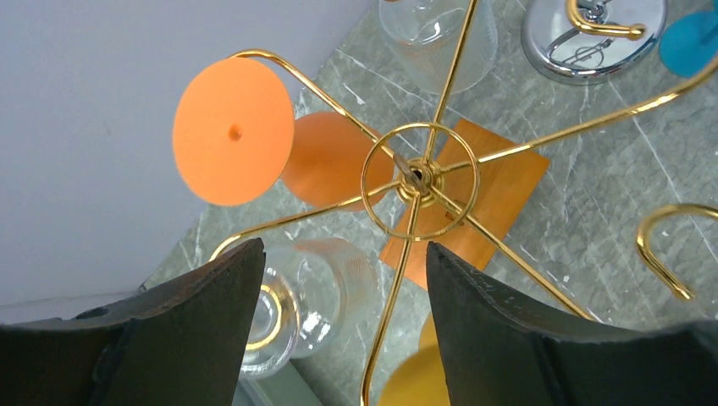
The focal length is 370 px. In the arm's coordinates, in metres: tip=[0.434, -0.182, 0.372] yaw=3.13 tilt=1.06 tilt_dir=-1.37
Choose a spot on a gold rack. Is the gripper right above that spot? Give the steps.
Gold rack: at (420, 192)
Spot straight below the gripper: (448, 253)
Gap right in the picture ~ 0.026 m, after correcting for the viewing angle (in raw pixels, the point is left of the landing spot)
Gap up in the picture ~ 0.027 m
Picture right, in the arm's axes = (cos(yaw), sin(yaw)) = (cos(3.13), sin(3.13)) = (-1.000, 0.012)
Picture up, in the arm's axes = (-sin(yaw), cos(yaw)) = (-0.012, -1.000)
Move = gap right * picture right + gap up * picture up = 0.026 * (-1.000, 0.012) + 0.027 * (-0.012, -1.000) = (-0.026, -0.027) m
New position = tip + move = (0.434, -0.182) + (-0.026, -0.027) = (0.408, -0.209) m
Distance to move = sqrt((-0.026)**2 + (-0.027)**2) = 0.037 m
Lined up (within 0.02 m)? 0.037 >= 0.02, so no
